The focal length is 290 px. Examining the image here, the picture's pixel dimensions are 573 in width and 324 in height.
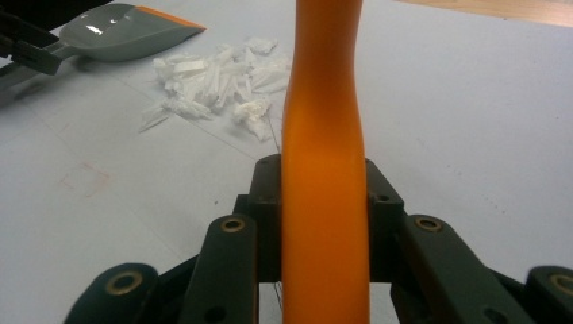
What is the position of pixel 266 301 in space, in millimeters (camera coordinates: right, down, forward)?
(-11, 82, 171)

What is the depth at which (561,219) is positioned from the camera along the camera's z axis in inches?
6.86

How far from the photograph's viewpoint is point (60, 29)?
1.605 feet

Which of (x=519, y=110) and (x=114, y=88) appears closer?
(x=519, y=110)

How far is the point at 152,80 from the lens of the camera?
0.344m

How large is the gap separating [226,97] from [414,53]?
0.198 meters

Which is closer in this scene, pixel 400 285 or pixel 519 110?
pixel 400 285

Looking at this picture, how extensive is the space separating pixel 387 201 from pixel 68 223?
0.832 feet

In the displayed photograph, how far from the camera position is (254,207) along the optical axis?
75 millimetres

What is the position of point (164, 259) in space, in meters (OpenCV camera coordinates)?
(-0.082, 0.067, 0.198)

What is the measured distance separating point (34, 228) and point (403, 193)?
283 millimetres

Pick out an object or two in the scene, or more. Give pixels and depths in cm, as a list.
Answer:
- scraps (218, 84): 28.2 cm

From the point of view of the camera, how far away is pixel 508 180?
7.70 inches

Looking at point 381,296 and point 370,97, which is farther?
point 370,97

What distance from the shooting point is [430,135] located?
231 mm

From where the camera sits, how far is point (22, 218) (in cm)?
24.0

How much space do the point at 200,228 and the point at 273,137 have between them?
0.320ft

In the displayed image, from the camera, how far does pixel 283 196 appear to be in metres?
0.078
